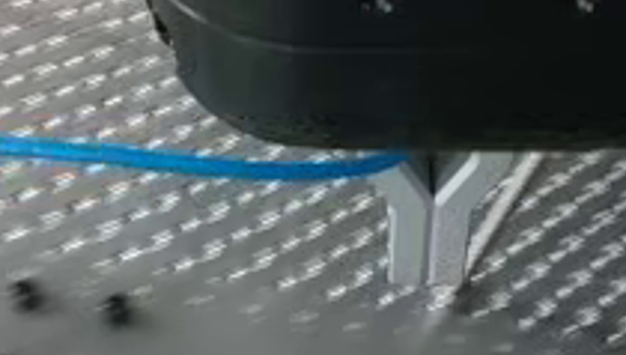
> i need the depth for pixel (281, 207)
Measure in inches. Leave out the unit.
14.7
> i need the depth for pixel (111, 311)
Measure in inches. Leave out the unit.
12.3
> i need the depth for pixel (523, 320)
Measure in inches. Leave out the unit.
14.2
